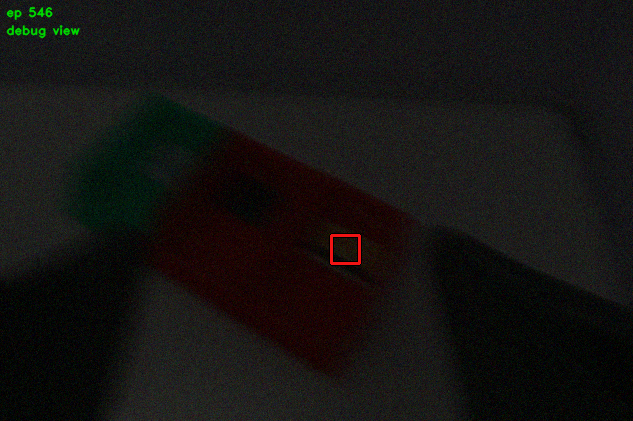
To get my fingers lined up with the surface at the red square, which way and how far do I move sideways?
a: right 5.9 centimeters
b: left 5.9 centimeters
a
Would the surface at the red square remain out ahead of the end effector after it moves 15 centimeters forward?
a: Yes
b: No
a
